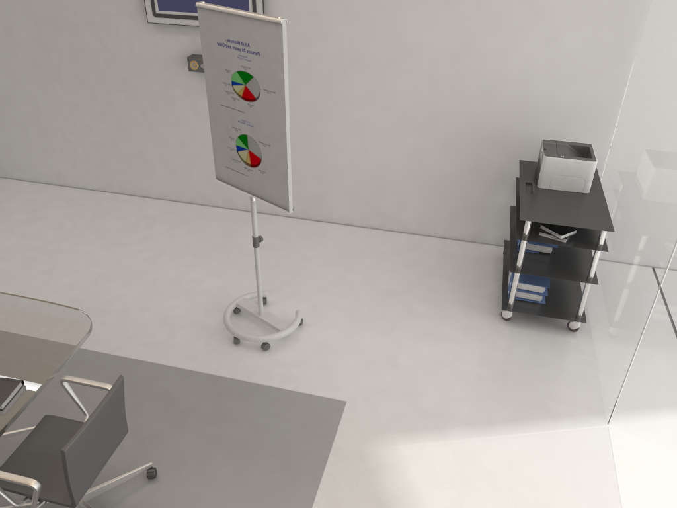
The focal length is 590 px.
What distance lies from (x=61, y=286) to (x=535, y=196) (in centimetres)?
358

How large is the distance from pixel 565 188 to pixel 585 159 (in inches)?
9.3

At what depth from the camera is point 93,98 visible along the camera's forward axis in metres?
5.35

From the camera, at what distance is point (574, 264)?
4022 mm

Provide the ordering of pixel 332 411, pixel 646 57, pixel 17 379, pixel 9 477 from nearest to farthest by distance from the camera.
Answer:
pixel 9 477, pixel 17 379, pixel 332 411, pixel 646 57

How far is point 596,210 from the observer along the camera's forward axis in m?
3.84

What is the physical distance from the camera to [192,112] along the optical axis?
5164 mm

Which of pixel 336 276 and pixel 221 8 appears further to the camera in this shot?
pixel 336 276

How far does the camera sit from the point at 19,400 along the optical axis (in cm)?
256

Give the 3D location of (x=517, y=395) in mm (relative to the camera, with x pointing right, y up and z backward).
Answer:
(1104, -872, -3606)

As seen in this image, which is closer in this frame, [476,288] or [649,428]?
[649,428]

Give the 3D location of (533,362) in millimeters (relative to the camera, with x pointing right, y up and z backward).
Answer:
(1282, -712, -3860)

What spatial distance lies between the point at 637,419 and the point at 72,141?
5250mm

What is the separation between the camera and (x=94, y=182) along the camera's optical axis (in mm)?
5850

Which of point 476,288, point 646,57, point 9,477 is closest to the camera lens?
point 9,477

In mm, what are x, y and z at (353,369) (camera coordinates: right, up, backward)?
(96, -744, -3783)

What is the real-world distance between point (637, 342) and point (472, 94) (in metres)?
2.24

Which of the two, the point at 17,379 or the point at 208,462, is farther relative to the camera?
the point at 208,462

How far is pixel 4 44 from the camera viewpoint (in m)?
5.28

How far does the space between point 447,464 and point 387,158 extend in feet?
8.61

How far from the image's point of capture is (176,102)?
5.16 meters

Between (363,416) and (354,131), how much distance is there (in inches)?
95.7

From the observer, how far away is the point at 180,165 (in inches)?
216
